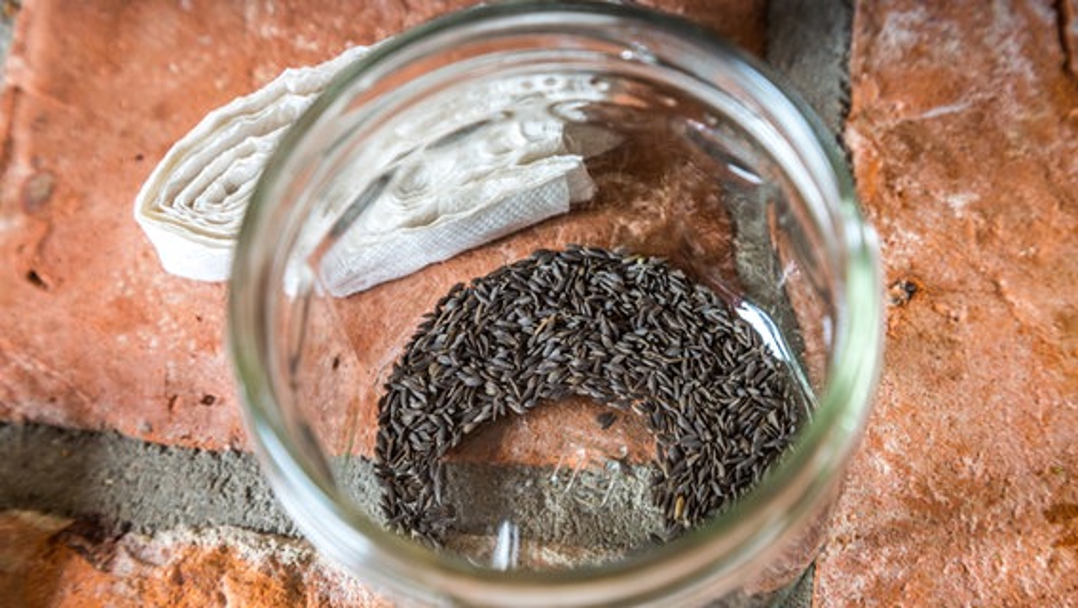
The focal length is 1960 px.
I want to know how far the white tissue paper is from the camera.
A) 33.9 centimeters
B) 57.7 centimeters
A) 33.9 centimeters

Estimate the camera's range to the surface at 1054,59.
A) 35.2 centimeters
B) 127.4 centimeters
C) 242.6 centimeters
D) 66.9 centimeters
A) 35.2 centimeters

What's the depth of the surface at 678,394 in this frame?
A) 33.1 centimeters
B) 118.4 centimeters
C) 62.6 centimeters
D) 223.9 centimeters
A) 33.1 centimeters

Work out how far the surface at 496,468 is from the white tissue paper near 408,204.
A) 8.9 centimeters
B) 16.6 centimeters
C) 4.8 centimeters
C) 4.8 centimeters

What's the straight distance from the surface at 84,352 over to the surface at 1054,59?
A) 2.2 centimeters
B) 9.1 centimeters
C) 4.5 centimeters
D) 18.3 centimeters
D) 18.3 centimeters

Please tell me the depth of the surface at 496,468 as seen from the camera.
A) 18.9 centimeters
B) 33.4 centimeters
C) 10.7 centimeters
B) 33.4 centimeters

